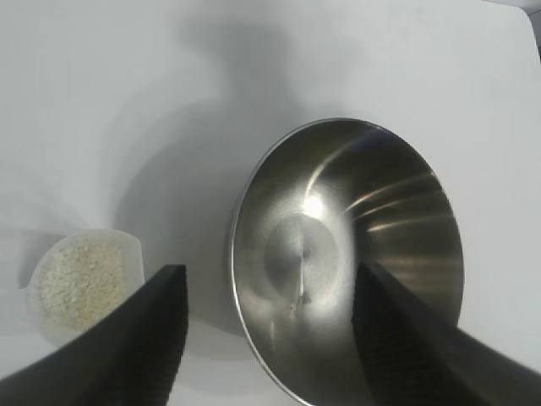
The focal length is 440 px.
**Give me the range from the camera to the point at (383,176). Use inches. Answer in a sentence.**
The camera is 15.0 inches from the point at (383,176).

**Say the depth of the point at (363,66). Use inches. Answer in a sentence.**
The camera is 18.5 inches from the point at (363,66).

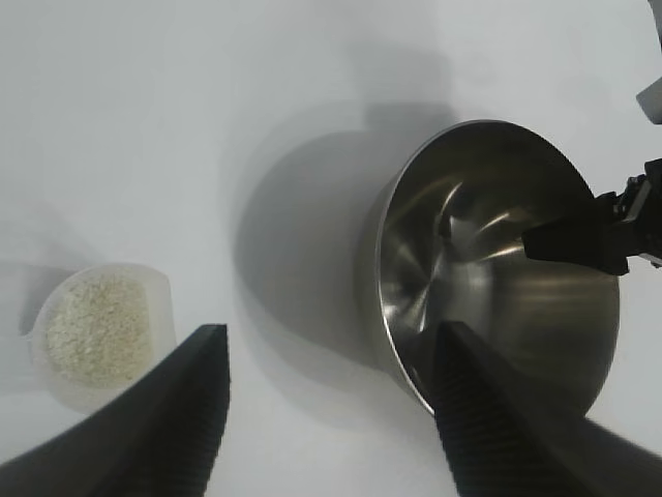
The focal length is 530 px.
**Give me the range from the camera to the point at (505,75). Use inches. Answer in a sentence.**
The camera is 19.6 inches from the point at (505,75).

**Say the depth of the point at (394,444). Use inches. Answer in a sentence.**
The camera is 15.1 inches from the point at (394,444).

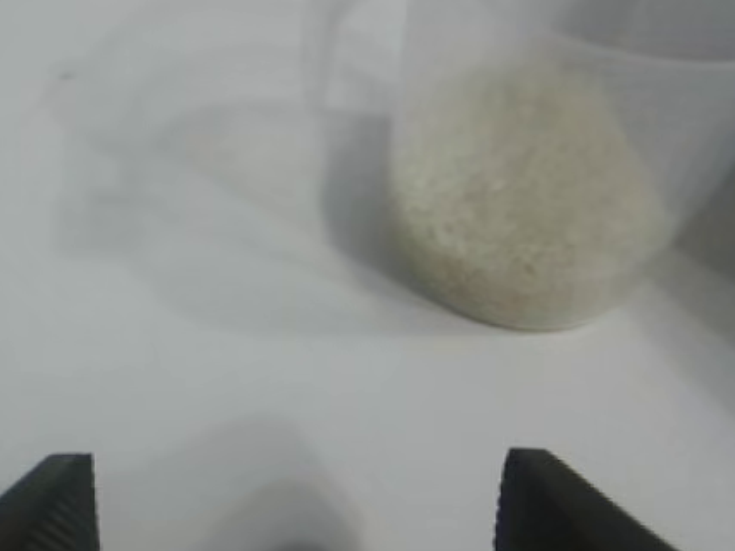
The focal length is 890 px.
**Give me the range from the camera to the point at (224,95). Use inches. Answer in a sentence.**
The camera is 8.8 inches from the point at (224,95).

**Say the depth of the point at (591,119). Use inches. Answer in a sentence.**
The camera is 5.7 inches from the point at (591,119).

